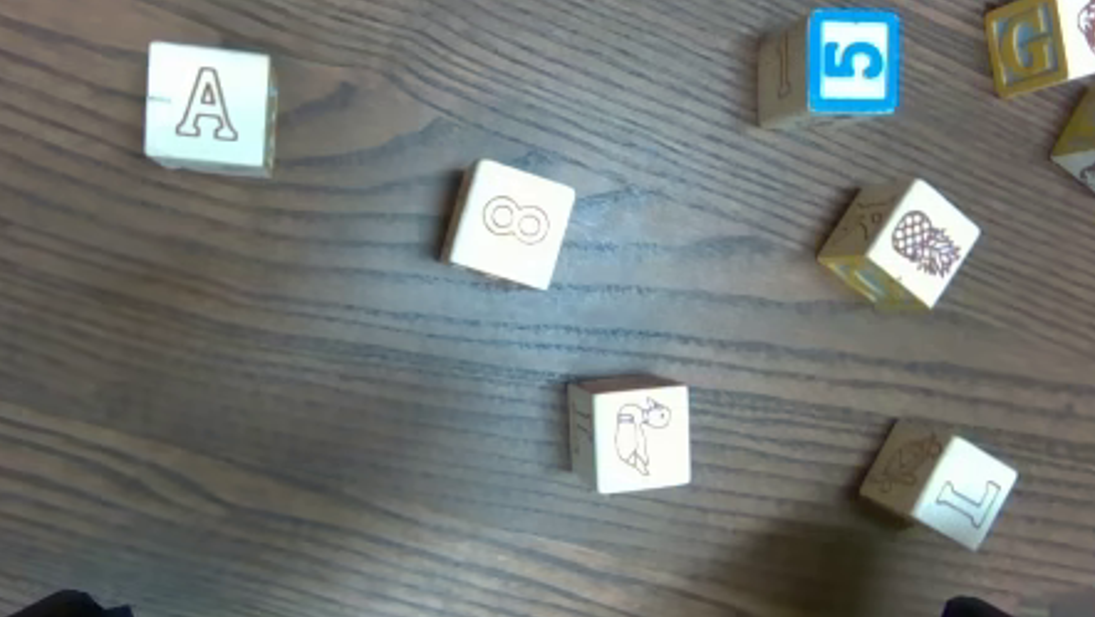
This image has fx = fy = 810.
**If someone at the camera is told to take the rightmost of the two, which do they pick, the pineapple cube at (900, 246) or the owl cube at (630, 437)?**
The pineapple cube

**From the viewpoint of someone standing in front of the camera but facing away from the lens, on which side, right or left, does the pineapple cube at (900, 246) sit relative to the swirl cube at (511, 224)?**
Right

